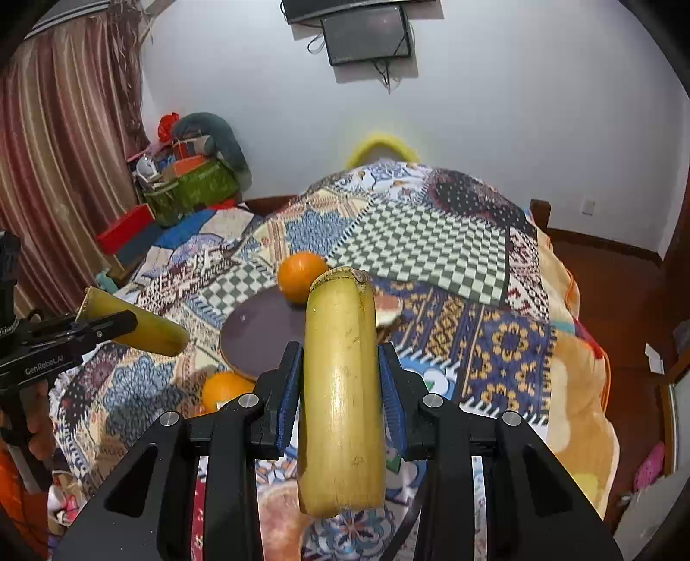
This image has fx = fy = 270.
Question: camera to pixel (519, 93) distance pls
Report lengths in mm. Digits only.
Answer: 780

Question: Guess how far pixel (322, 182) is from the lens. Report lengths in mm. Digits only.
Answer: 682

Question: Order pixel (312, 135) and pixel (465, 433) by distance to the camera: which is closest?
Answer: pixel (465, 433)

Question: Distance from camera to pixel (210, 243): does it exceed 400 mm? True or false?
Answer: True.

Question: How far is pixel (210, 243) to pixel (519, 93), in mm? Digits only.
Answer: 1525

